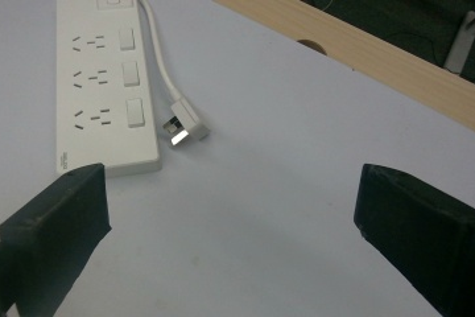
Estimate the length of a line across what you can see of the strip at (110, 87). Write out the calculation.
Physical span ≈ 8.6 cm
Edges: (57, 87), (149, 87)
Span in pixels = 149 - 57 = 92 px
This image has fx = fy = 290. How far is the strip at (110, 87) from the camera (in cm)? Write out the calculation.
Depth = focal length × physical span / span in pixels = 290 × 8.6 / 92 = 27.1 cm
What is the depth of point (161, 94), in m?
0.298
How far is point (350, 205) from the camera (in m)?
0.266
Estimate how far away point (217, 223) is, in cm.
25.2
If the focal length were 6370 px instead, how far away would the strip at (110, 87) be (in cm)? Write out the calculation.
Depth = focal length × physical span / span in pixels = 6370 × 8.6 / 92 = 595.5 cm
